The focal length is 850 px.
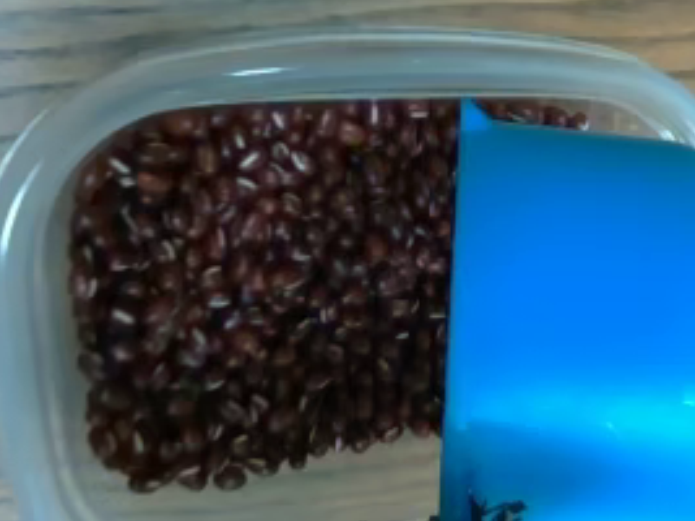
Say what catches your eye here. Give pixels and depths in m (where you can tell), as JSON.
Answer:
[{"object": "clear tub", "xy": [29, 243]}, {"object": "blue scoop", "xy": [615, 410], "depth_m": 0.095}]

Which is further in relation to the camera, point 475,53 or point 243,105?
point 243,105

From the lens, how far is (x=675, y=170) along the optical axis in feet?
0.376

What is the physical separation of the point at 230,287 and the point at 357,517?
0.102 metres

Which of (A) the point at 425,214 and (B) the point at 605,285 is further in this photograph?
(A) the point at 425,214

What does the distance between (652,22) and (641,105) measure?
0.281 ft

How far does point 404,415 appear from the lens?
0.749 feet

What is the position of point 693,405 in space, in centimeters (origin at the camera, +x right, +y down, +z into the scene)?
(4.1, 1.7, 9.5)

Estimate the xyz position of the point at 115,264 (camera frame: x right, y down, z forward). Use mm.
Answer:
(-48, 1, 189)

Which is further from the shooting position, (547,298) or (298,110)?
(298,110)

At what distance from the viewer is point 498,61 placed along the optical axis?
167mm

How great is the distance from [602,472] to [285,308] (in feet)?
0.401

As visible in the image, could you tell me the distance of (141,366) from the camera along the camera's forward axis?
0.196 meters

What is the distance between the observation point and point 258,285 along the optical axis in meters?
0.204

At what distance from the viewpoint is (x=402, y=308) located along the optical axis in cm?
21.9

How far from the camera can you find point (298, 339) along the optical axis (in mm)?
212

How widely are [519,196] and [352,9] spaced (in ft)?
0.440

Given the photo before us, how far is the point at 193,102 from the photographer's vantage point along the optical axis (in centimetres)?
15.8
